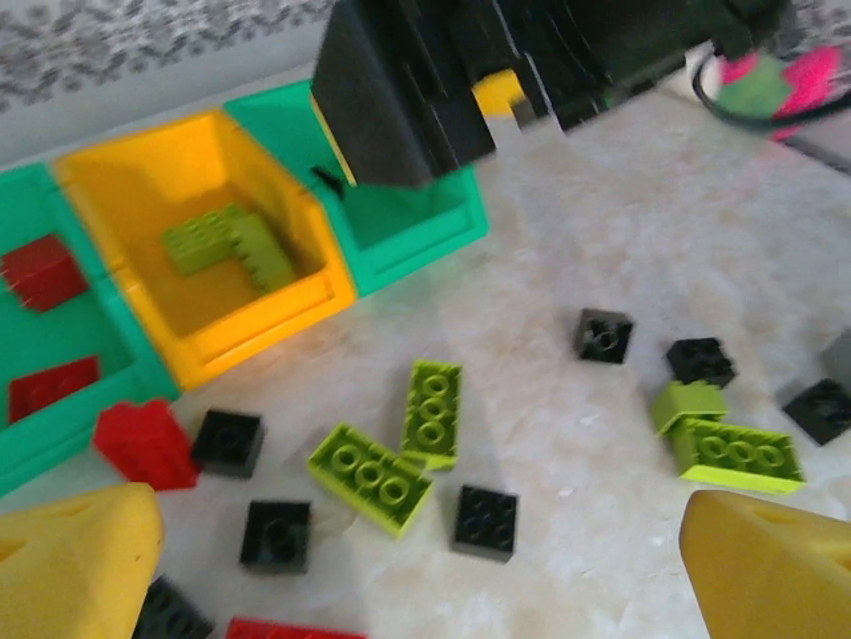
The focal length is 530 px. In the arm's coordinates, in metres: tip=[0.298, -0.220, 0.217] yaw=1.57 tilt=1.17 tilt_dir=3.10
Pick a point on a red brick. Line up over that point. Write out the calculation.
Red brick: pixel (144, 441)
Spot straight below the gripper: below the picture
Error right in the picture: about -0.117 m
Error up in the picture: about 0.080 m
Picture right, in the arm's axes = (cos(yaw), sin(yaw)) = (cos(1.57), sin(1.57)) = (0.001, 1.000)
Picture up, in the arm's axes = (-sin(yaw), cos(yaw)) = (-1.000, 0.001)
Move = error right * picture right + error up * picture up = -0.117 * (0.001, 1.000) + 0.080 * (-1.000, 0.001) = (-0.080, -0.117) m
Goal = tip + move = (0.298, -0.220) + (-0.080, -0.117) = (0.218, -0.337) m
Distance to move = sqrt((-0.080)^2 + (-0.117)^2) = 0.142 m
Lined up already (within 0.02 m)? 0.142 >= 0.02, so no
